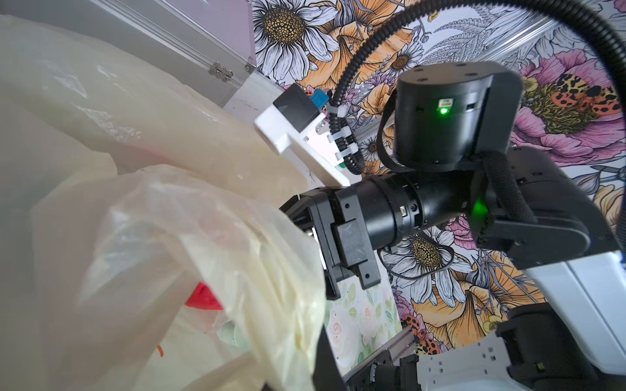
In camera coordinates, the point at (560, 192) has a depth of 148 millimetres.
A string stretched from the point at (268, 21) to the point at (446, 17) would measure 498 millimetres.
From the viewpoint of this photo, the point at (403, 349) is 679 millimetres away.
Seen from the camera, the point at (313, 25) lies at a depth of 570 millimetres.
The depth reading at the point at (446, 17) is 615 millimetres.
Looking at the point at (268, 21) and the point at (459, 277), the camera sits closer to the point at (268, 21).
